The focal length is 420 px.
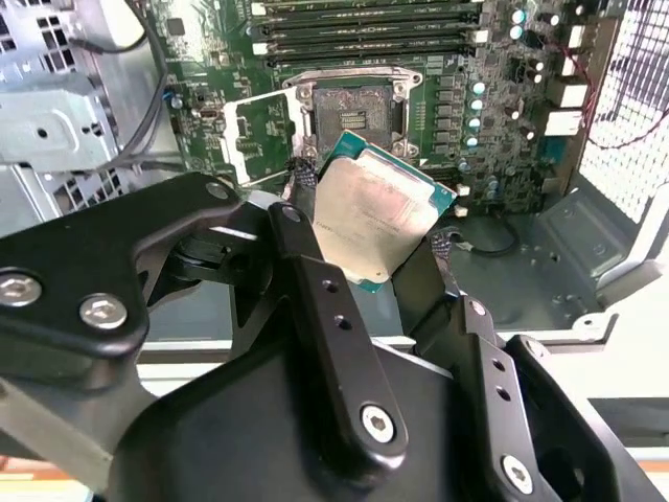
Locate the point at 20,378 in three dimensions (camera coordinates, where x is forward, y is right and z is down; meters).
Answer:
(0.057, -0.043, 0.018)

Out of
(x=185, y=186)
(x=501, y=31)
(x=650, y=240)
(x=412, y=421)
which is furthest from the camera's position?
(x=501, y=31)

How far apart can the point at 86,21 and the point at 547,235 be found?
369 millimetres

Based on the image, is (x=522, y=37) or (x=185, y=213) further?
(x=522, y=37)

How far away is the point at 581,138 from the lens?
11.52 inches

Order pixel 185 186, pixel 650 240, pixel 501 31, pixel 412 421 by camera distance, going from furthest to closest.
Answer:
pixel 501 31
pixel 650 240
pixel 185 186
pixel 412 421

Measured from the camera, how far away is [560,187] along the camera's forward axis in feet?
1.052

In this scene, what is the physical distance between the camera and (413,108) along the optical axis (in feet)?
1.028

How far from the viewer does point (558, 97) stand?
0.939 feet

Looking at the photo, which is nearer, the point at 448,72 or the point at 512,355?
the point at 512,355

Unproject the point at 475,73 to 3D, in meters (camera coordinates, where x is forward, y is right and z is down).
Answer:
(0.299, 0.103, -0.127)

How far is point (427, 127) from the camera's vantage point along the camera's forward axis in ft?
1.057

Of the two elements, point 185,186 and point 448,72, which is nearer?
point 185,186

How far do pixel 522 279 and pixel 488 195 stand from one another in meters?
0.085

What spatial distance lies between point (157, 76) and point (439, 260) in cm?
28.4

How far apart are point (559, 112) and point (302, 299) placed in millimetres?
282

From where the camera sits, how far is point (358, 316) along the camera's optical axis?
0.082 m

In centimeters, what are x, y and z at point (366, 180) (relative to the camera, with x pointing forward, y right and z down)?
(13.6, 1.1, -2.2)

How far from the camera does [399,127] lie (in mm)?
321

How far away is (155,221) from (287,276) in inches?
1.14

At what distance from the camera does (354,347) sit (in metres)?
0.074

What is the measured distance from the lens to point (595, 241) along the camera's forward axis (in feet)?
0.847

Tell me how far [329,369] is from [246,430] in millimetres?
16
